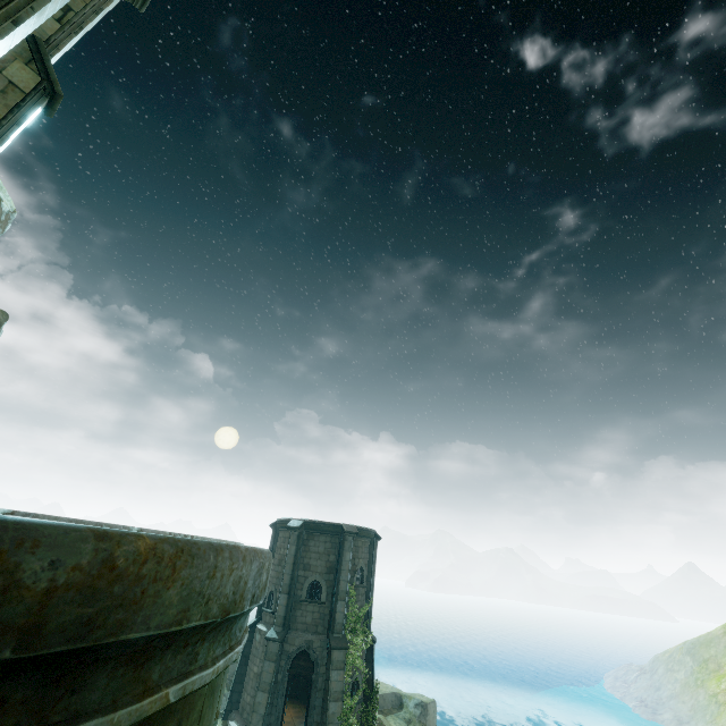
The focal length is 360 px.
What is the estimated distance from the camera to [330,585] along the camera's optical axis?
68.6ft

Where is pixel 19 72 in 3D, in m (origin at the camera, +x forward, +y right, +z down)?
(8.45, -7.99, -6.78)

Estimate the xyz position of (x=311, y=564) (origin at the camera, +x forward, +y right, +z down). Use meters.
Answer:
(21.31, -3.03, 11.82)

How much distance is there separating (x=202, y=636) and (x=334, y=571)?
22723 mm

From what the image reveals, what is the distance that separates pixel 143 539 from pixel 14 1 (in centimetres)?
751

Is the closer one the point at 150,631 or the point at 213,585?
the point at 150,631

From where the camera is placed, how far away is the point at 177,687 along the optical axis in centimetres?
135

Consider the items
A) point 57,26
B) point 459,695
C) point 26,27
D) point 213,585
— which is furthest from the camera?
point 459,695

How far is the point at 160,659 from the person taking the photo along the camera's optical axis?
4.17 ft

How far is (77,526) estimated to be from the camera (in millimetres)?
984

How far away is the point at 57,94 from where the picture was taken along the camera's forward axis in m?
8.92

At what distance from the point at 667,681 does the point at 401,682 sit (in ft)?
129

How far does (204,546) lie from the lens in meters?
1.42

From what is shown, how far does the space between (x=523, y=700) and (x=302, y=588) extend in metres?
58.5

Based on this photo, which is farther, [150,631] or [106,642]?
[150,631]

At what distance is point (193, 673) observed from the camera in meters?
1.46

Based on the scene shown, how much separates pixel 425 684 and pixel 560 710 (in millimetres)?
27678

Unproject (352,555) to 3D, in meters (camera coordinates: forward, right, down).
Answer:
(22.20, -0.66, 11.76)

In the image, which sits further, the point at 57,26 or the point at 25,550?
the point at 57,26

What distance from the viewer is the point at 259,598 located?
2.00 metres

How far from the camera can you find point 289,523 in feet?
72.8

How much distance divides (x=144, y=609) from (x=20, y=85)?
1255 centimetres

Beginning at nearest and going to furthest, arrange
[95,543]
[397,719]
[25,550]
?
[25,550]
[95,543]
[397,719]
